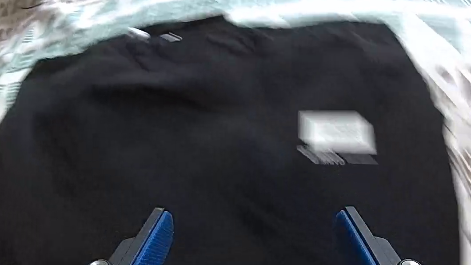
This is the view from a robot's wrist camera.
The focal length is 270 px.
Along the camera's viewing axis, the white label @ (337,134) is 7.7 in out.
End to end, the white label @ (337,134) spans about 2.2 in.
